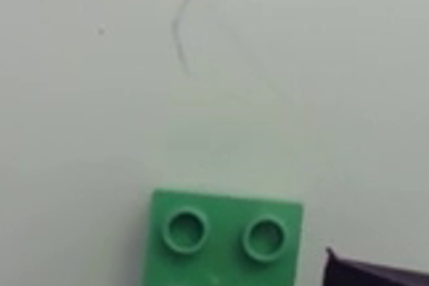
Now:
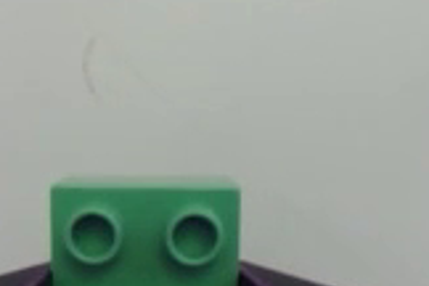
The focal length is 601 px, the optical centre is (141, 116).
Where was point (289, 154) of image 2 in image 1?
[403, 178]
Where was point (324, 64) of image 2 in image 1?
out of view
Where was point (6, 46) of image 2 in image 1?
out of view
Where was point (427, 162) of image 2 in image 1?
out of view
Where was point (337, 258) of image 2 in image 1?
out of view
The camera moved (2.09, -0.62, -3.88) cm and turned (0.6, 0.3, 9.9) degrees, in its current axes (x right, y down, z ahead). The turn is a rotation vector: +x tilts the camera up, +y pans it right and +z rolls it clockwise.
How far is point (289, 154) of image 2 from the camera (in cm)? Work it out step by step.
Match in image 1: (403, 178)
Lens distortion: too large to triangulate
Depth ≈ 17.6 cm
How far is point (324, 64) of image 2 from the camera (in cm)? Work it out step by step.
Match in image 1: out of view, so can't triangulate
Depth ≈ 17.8 cm
